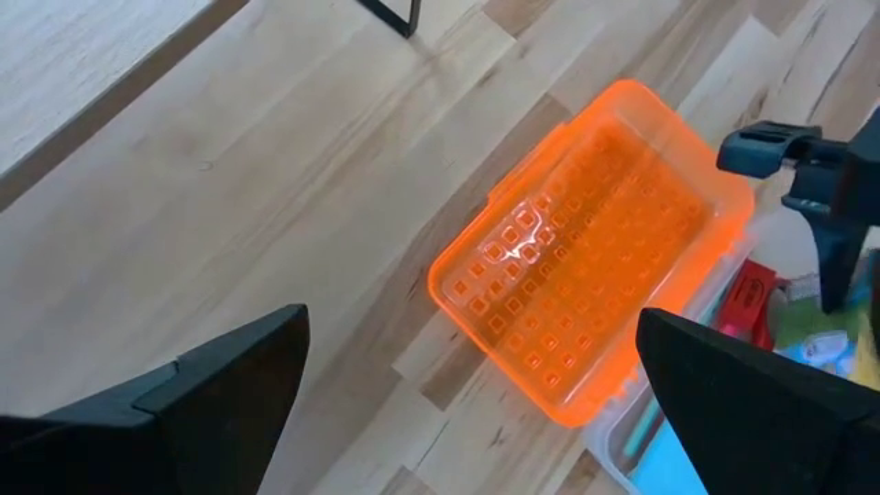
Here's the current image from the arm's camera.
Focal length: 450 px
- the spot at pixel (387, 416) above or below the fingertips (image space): Below.
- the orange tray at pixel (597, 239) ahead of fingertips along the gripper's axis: 207mm.
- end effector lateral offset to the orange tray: 99mm right.
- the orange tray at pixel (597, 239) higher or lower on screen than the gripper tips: Higher.
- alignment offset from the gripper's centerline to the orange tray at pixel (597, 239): 99mm right, 45mm down.
